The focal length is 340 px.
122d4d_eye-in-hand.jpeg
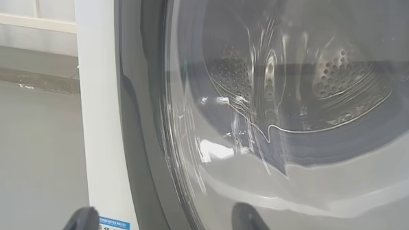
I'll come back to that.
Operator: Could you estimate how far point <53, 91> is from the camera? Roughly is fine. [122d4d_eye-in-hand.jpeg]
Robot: 1.3 m.
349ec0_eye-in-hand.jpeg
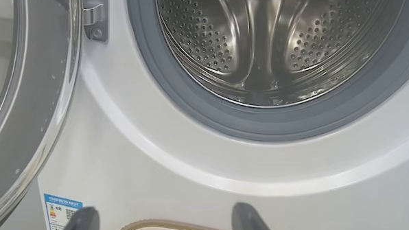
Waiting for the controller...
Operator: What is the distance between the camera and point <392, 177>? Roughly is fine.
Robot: 0.4 m.
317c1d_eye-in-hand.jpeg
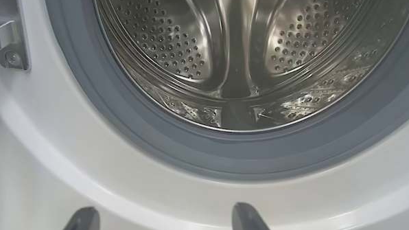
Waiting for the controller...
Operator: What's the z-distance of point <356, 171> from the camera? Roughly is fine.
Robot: 0.3 m.
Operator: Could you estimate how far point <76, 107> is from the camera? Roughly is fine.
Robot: 0.3 m.
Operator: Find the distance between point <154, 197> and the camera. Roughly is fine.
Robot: 0.3 m.
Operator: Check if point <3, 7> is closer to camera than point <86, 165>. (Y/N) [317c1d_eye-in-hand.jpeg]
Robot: Y.
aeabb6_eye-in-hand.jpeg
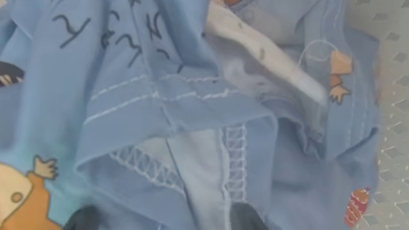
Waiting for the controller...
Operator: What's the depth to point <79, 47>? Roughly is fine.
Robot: 0.1 m.
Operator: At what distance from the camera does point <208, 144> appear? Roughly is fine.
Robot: 0.1 m.
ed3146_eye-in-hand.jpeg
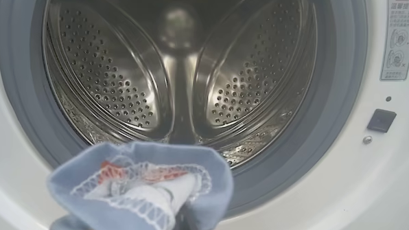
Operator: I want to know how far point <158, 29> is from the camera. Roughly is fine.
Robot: 0.6 m.
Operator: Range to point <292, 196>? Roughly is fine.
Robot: 0.4 m.
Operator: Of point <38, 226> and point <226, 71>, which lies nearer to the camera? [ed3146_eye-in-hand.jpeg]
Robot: Point <38, 226>.
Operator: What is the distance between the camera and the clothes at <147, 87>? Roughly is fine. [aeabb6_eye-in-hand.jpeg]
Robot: 0.1 m.
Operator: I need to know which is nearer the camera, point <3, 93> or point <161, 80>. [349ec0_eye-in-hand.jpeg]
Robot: Point <3, 93>.
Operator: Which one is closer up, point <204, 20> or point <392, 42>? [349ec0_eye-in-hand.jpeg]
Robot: Point <392, 42>.
